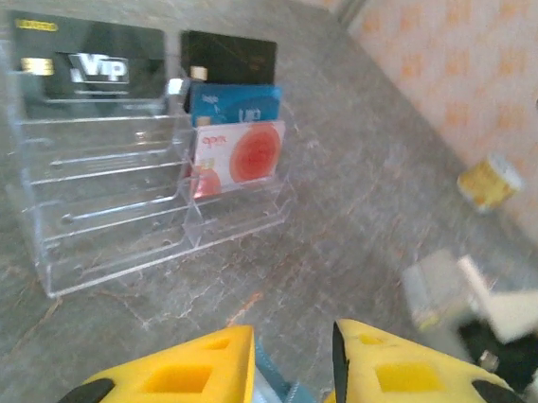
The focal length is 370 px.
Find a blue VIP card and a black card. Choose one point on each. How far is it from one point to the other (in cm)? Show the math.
Blue VIP card: pixel (219, 103), depth ≈ 27.2 cm
Black card: pixel (88, 69), depth ≈ 21.6 cm
Difference in the image plane ≈ 6.6 cm
Depth difference = 27.2 − 21.6 = 5.6 cm
Straight-line distance = √(difference in the image plane² + depth difference²) = √(6.6² + 5.6²) = 8.7 cm
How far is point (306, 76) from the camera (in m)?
0.562
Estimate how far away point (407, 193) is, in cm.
50.3
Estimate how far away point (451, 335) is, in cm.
12.7
